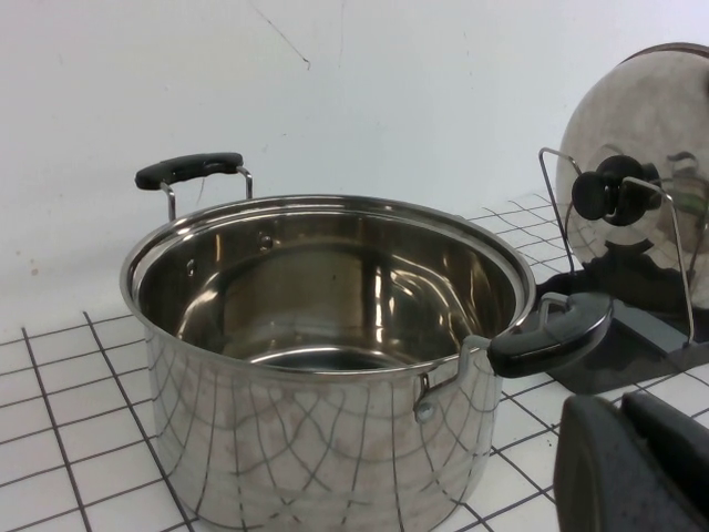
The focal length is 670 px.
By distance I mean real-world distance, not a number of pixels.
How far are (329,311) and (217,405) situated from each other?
19.2 cm

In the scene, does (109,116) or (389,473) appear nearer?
(389,473)

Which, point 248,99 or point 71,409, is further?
point 248,99

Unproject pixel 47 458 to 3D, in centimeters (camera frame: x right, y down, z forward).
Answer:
(-19.4, 11.7, 43.2)

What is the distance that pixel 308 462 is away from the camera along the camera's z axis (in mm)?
328

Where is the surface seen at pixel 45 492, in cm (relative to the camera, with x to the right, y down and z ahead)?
(-18.3, 13.1, 40.6)

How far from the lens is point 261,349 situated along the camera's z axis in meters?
0.500

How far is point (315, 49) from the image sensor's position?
1.968 ft

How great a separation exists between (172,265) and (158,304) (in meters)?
0.033

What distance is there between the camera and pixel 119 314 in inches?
23.26

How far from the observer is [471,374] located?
1.076 ft

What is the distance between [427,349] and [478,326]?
0.056 m

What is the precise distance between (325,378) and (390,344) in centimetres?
20.5

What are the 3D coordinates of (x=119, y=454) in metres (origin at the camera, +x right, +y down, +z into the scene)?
(-0.150, 0.117, 0.438)

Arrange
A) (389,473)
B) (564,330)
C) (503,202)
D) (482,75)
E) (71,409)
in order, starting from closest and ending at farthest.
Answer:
(564,330) → (389,473) → (71,409) → (482,75) → (503,202)

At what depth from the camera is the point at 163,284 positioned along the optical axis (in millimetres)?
417

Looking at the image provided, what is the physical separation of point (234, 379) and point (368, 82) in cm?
41.9

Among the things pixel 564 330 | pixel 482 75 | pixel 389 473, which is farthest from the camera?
pixel 482 75

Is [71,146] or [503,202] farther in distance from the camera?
[503,202]

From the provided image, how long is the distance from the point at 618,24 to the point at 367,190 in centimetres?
38.8

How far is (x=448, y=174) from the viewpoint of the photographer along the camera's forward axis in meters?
0.769

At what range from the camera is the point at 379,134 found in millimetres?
684

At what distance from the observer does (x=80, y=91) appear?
0.508 meters
